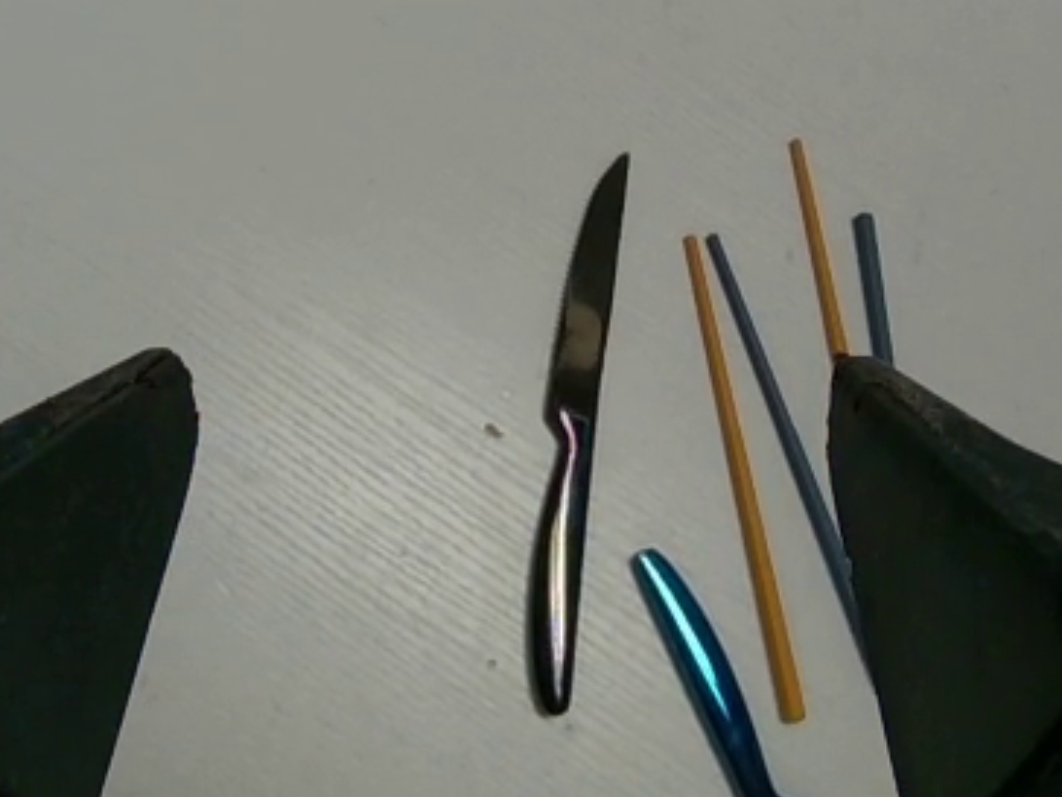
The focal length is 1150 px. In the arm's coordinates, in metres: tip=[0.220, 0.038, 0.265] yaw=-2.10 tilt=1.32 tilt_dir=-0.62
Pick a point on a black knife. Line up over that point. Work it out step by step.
Black knife: at (573, 430)
Where the gripper would land: (263, 603)
Error right in the image ≈ 0.106 m
Error up in the image ≈ 0.065 m
Image right, in the arm's axes = (cos(yaw), sin(yaw)) = (cos(-2.10), sin(-2.10)) = (-0.505, -0.863)
Image up, in the arm's axes = (-sin(yaw), cos(yaw)) = (0.863, -0.505)
Move = error right * image right + error up * image up = 0.106 * (-0.505, -0.863) + 0.065 * (0.863, -0.505) = (0.003, -0.124) m
New position = tip + move = (0.220, 0.038) + (0.003, -0.124) = (0.223, -0.086) m
Distance to move = sqrt(0.003^2 + (-0.124)^2) = 0.124 m
Lined up before moving (within 0.02 m)? 0.124 >= 0.02, so no
